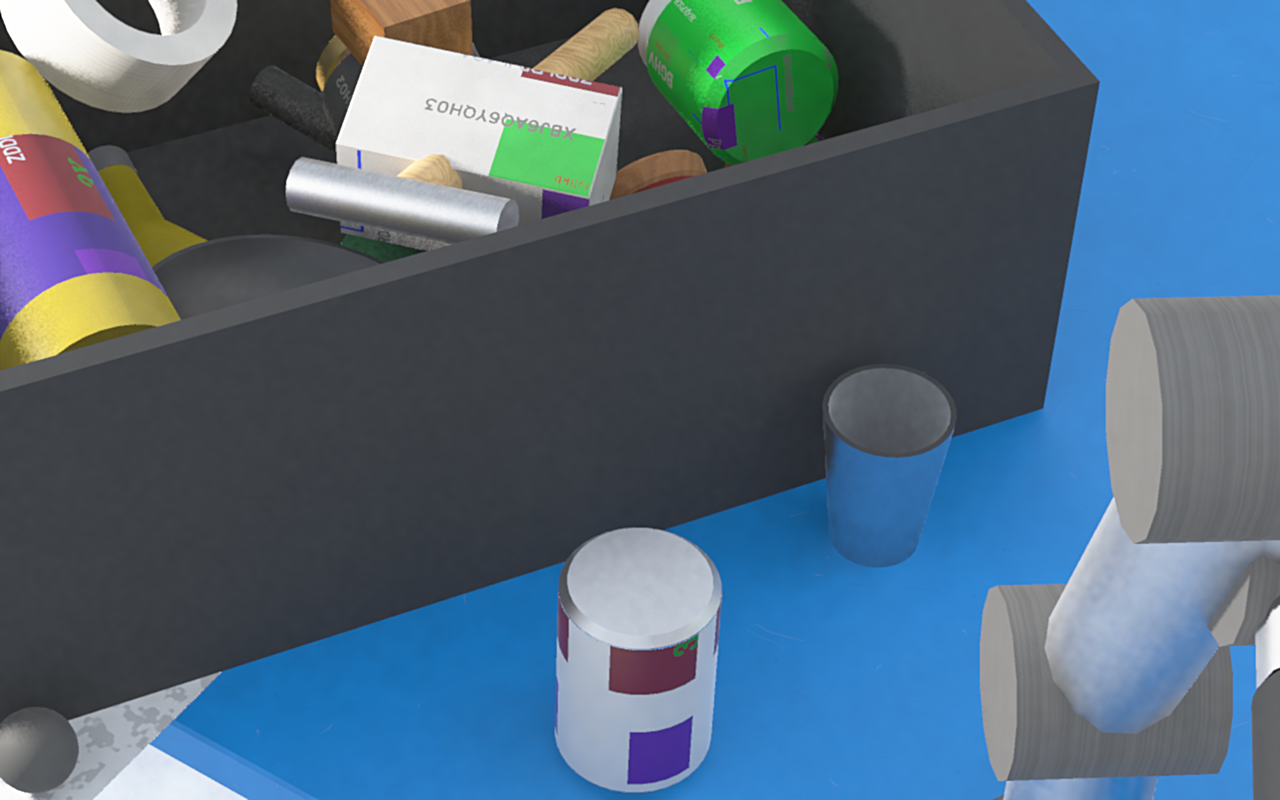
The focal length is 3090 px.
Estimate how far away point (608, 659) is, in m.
1.379
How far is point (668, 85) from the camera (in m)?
1.667
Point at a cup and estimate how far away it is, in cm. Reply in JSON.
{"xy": [880, 483], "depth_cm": 150.2}
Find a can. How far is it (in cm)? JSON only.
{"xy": [636, 659], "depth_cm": 137.5}
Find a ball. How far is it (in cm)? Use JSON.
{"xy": [37, 750], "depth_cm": 140.7}
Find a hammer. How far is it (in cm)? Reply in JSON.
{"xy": [432, 177], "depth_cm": 147.9}
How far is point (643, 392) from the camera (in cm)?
149.1
